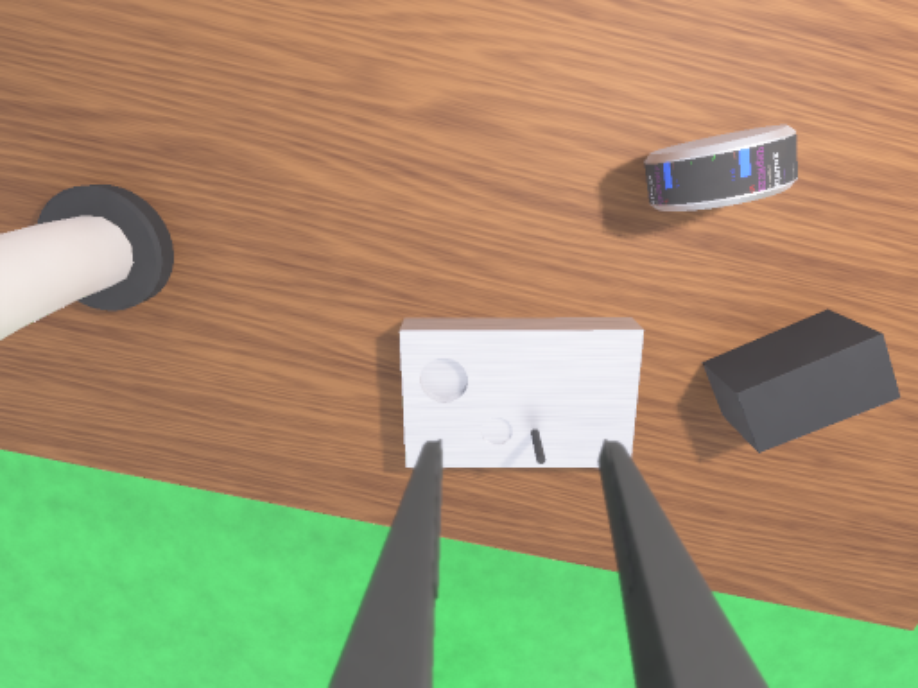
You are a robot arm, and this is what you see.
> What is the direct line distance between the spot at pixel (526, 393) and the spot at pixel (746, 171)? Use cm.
20
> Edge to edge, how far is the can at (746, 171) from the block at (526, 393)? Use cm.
8
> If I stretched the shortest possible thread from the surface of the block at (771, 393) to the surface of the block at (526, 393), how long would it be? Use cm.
6
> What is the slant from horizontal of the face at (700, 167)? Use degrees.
34
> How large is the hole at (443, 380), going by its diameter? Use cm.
4
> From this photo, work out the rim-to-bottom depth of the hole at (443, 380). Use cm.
1
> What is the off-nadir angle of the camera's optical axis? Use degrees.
19
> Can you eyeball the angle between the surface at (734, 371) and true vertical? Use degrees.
0
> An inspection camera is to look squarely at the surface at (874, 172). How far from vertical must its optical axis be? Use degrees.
0
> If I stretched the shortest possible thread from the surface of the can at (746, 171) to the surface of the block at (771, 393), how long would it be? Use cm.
12
